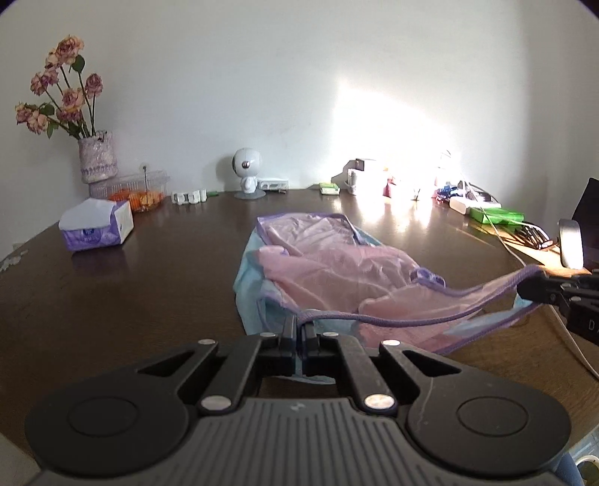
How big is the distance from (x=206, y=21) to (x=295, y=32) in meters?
0.258

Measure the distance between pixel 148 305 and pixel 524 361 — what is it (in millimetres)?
430

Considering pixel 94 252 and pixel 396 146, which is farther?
pixel 396 146

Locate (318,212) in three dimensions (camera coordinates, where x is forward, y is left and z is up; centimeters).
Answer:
(59.8, -4.9, 8.1)

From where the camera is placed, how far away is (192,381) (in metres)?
0.070

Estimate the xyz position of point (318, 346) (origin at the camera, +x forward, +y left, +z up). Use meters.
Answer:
(0.101, -0.009, -0.036)

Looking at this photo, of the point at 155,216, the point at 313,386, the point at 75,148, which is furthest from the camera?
the point at 75,148

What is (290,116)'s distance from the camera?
2.329 feet

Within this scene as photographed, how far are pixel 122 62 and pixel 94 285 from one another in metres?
0.716

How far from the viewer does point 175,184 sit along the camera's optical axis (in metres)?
0.782

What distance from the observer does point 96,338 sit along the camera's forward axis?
248 millimetres

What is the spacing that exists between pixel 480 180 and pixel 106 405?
991 mm

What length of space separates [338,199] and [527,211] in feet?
2.495

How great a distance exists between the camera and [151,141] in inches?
28.46

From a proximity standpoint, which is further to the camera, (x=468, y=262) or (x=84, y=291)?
(x=468, y=262)

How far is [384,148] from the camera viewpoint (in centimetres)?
74.1

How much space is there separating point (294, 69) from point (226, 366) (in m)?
0.773

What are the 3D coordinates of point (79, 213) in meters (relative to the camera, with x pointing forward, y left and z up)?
(0.418, 0.411, 0.071)

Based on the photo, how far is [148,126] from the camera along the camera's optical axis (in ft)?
2.303

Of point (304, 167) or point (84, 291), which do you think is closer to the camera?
point (84, 291)

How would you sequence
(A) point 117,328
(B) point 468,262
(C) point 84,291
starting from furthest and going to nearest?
(B) point 468,262 > (C) point 84,291 > (A) point 117,328

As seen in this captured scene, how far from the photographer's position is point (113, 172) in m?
0.707

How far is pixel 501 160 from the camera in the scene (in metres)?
0.710
